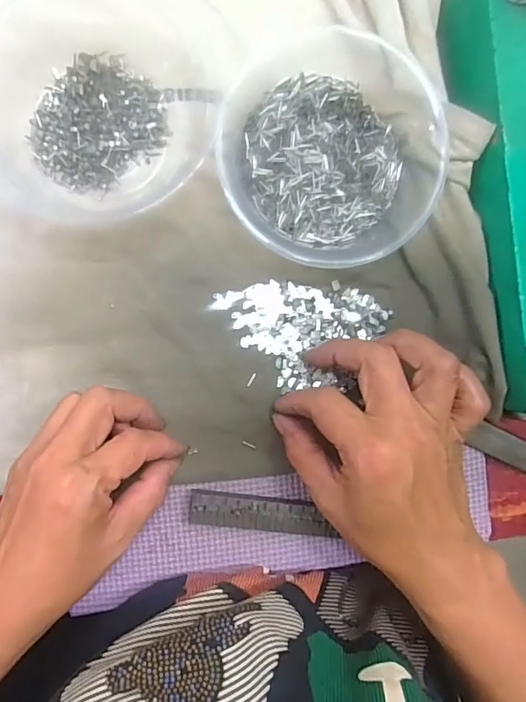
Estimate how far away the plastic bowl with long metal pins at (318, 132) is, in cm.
28.5
